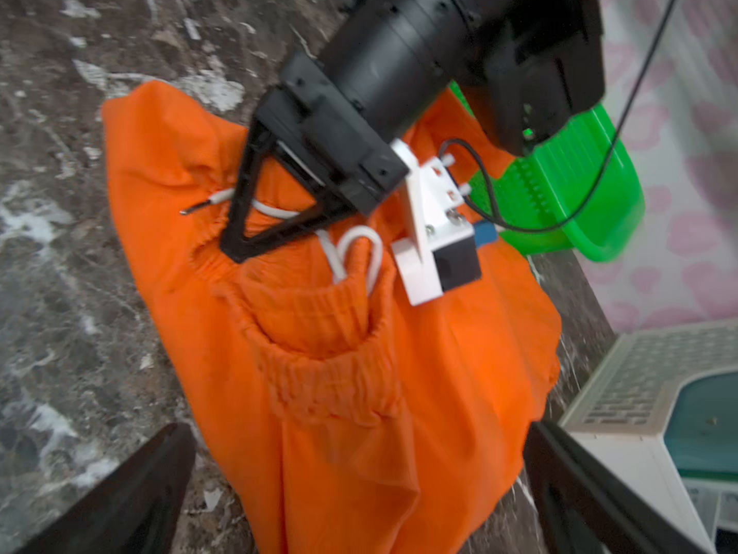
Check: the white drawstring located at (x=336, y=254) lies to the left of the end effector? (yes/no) Yes
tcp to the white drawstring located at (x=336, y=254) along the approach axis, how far Around 7.8 cm
